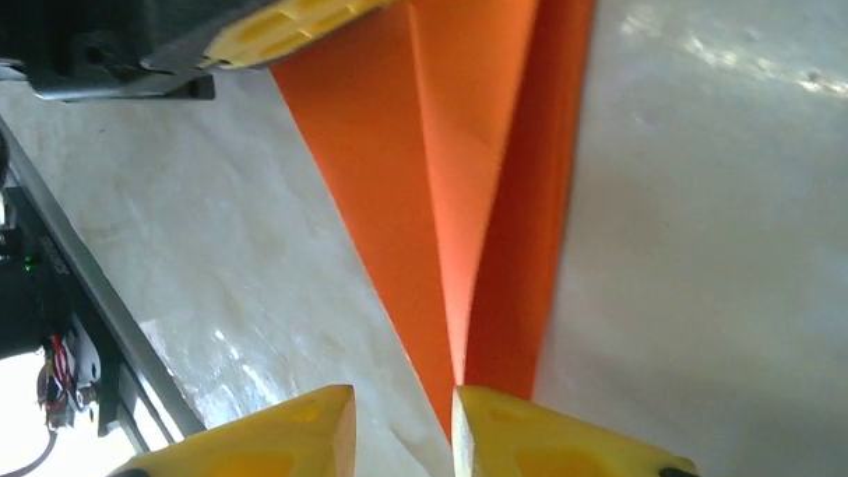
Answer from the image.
Under 80 millimetres from my fingertips to the paper seen at (492, 169)? Write 1 for yes and 0 for no.
Answer:
1
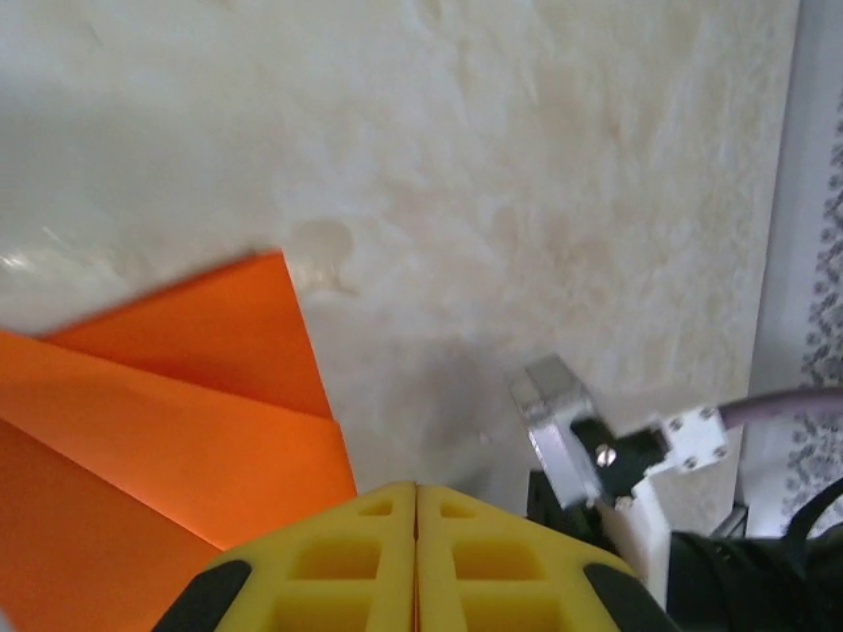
Under 40 millimetres from my fingertips to the paper seen at (173, 421)? Write 1 for yes and 0 for no.
Answer:
0
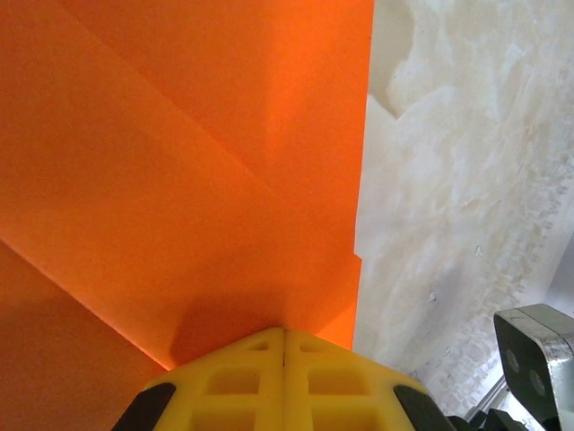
Under 30 millimetres from my fingertips to the sheet seen at (180, 180)? Write 1 for yes and 0 for no.
Answer:
0
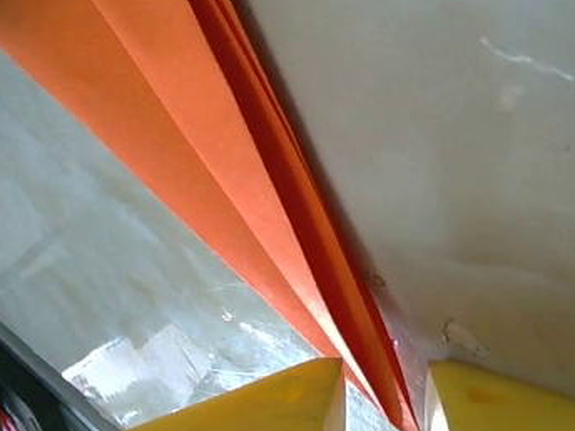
Under 110 millimetres from my fingertips to the sheet seen at (101, 54)? Write 1 for yes and 0 for no.
Answer:
1
